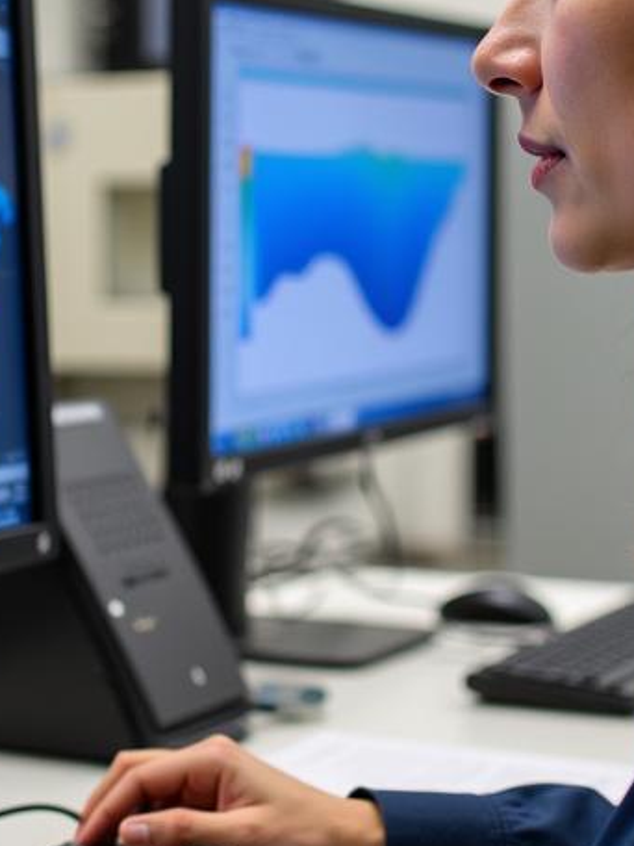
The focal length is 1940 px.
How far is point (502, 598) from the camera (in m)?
1.659
